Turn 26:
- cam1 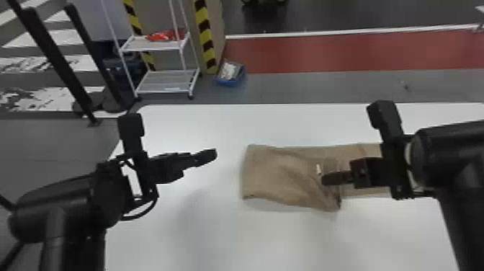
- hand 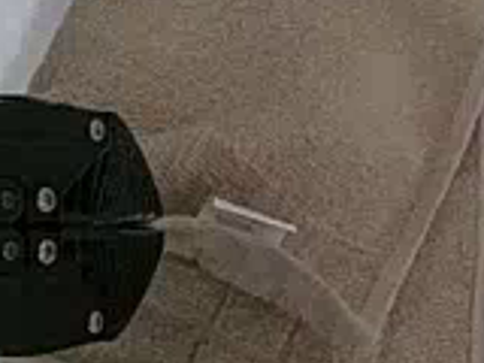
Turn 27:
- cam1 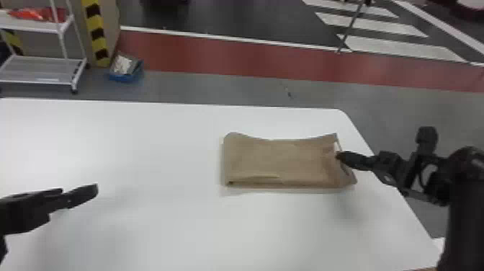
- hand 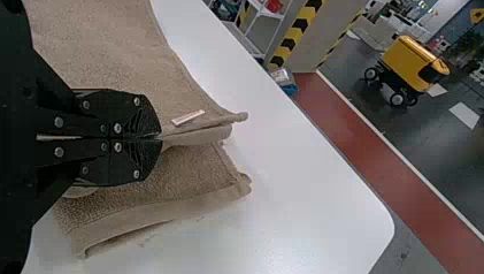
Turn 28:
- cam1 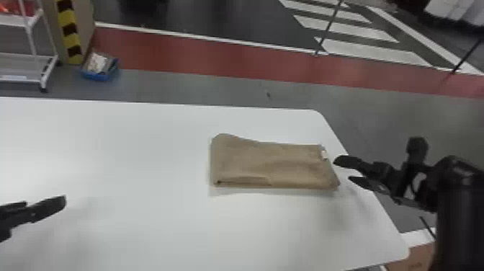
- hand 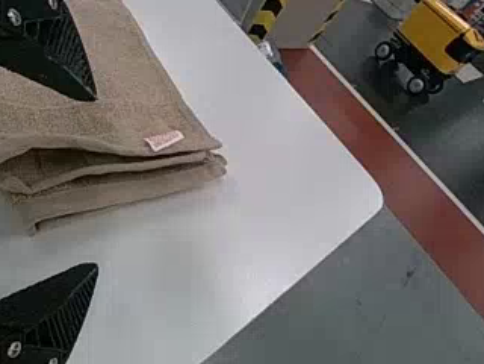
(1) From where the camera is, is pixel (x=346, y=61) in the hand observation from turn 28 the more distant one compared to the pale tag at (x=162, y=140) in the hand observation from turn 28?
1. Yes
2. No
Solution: 1.
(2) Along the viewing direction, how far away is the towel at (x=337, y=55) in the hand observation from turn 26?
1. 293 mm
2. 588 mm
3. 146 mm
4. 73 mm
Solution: 1.
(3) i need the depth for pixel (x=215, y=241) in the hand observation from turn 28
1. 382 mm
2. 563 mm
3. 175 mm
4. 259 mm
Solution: 4.
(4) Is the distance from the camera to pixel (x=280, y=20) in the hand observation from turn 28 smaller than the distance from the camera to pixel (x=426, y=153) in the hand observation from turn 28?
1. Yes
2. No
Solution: 1.
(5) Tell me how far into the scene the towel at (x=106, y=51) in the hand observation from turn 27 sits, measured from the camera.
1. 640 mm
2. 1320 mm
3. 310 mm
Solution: 3.
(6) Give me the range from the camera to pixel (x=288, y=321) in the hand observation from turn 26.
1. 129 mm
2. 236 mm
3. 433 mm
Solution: 2.
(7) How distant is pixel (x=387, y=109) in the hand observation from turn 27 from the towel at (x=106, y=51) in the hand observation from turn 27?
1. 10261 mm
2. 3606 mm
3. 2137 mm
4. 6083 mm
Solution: 2.
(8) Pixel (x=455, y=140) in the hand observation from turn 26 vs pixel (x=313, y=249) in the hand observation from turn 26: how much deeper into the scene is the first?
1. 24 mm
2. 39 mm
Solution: 2.
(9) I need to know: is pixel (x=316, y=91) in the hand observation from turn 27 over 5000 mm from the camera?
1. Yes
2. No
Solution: 2.
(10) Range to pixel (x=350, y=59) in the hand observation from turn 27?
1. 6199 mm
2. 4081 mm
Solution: 2.
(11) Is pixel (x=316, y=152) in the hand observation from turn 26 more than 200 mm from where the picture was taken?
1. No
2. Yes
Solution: 2.
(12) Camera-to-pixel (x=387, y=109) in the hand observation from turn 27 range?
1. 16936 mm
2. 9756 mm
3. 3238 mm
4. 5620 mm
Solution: 3.
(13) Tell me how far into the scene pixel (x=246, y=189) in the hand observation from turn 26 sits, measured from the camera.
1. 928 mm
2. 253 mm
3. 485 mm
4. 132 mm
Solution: 2.
